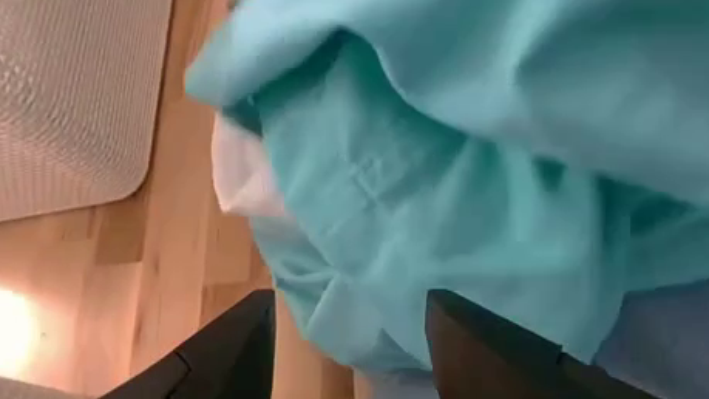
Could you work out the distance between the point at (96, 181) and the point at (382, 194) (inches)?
8 in
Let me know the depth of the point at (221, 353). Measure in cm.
7 cm
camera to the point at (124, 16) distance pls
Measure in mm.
326 mm
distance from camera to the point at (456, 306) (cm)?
9 cm
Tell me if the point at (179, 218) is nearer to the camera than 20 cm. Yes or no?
No
